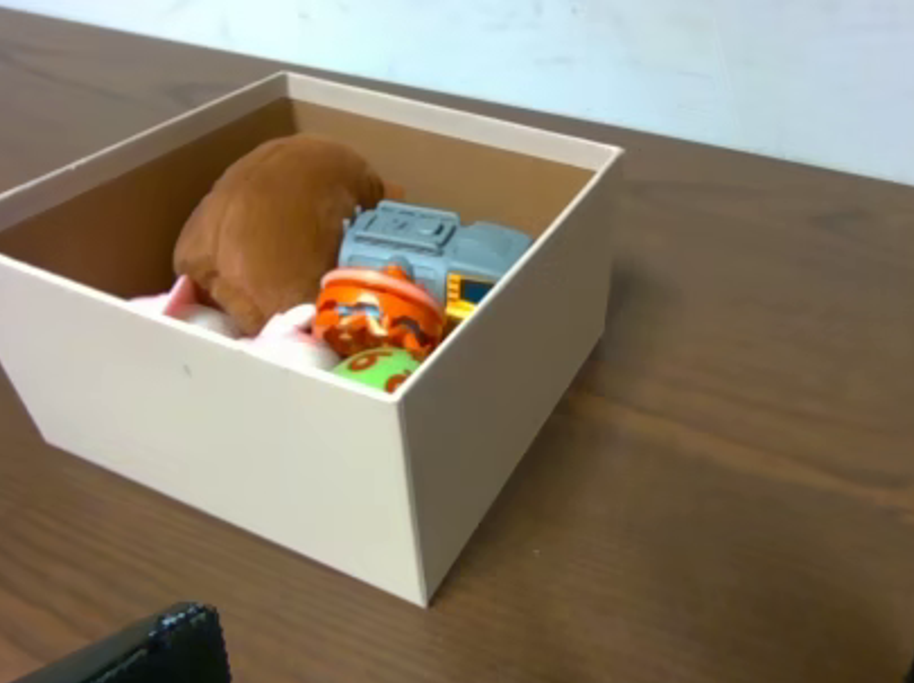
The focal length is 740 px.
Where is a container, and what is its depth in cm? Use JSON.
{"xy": [299, 460], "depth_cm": 23.3}
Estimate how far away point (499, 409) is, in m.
0.271
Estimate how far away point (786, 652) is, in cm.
26.0
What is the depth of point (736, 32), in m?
0.522
